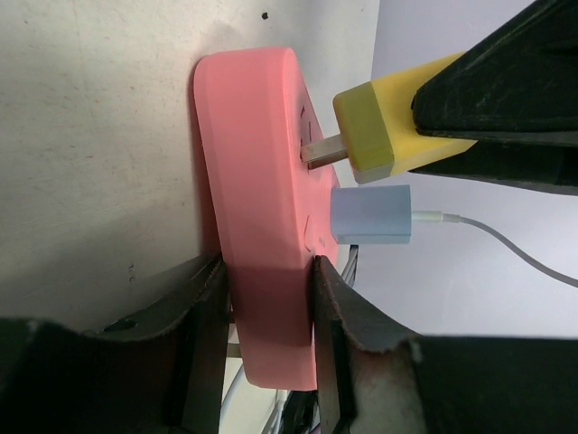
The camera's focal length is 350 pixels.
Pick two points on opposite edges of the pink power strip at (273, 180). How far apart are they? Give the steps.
Actual span ≈ 13.1 cm
Endpoints: (249, 49), (312, 389)
Span in pixels = √((312 - 249)² + (389 - 49)²) = 346 px
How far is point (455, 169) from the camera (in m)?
0.140
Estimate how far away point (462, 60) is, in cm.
9.7
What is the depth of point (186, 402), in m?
0.076
